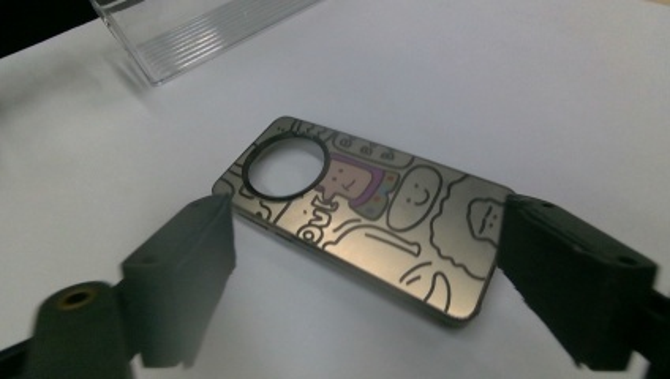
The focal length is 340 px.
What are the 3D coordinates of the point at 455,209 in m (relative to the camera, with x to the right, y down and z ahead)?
(0.063, 0.010, 0.177)

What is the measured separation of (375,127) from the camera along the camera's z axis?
240mm

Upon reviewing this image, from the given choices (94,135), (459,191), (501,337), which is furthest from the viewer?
(94,135)

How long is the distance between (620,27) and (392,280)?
0.907ft

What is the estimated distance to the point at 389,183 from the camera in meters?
0.19

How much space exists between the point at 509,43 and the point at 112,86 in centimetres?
36.1

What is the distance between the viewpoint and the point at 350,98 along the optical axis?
263 millimetres

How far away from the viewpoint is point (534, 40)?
0.889ft

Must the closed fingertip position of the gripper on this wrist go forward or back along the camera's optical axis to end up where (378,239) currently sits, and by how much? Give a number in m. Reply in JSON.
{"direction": "forward", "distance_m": 0.062}

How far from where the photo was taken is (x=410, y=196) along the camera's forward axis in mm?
185

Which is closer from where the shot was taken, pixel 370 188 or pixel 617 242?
pixel 617 242

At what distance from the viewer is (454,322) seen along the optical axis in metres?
0.15

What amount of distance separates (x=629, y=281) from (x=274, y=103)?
0.25 m

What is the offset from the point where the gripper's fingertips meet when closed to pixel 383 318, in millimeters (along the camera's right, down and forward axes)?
(14, 52, 50)

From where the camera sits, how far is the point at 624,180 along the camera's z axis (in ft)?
0.60

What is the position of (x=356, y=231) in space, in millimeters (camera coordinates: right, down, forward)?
(12, 21, 178)

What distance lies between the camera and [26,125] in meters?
0.31

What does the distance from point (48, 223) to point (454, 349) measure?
268mm

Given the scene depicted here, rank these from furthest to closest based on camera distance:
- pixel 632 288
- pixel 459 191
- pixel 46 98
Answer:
pixel 46 98 > pixel 459 191 > pixel 632 288

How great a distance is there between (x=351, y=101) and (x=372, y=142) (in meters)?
0.06

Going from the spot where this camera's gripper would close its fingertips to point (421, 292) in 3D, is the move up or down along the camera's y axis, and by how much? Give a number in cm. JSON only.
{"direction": "down", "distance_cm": 3.8}

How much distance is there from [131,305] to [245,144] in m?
0.20

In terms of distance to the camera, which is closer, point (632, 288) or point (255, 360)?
point (632, 288)

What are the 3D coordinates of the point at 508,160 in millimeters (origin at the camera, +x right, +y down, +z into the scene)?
(105, -18, 205)

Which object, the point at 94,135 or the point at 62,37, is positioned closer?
the point at 94,135

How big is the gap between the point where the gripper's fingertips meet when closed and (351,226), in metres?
0.07

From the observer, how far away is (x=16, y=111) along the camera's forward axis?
33.3 cm
